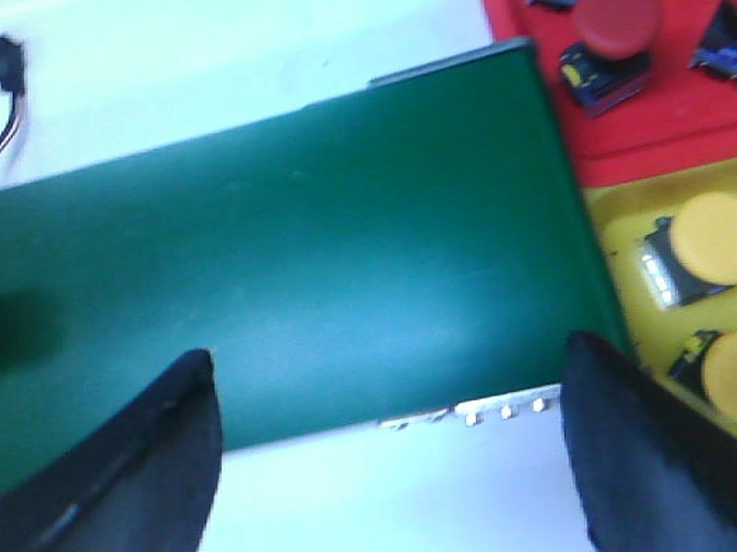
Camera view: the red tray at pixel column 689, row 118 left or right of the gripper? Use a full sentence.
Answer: To center on the red tray at pixel column 689, row 118, the arm must translate right.
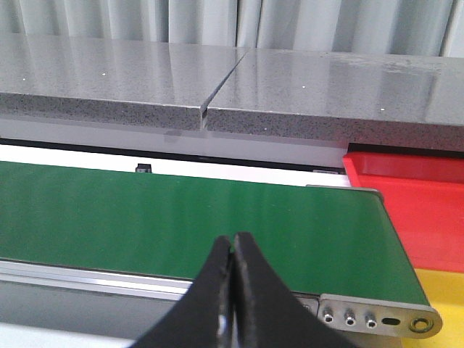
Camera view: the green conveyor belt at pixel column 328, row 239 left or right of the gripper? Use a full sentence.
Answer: To center on the green conveyor belt at pixel column 328, row 239, the arm must translate right.
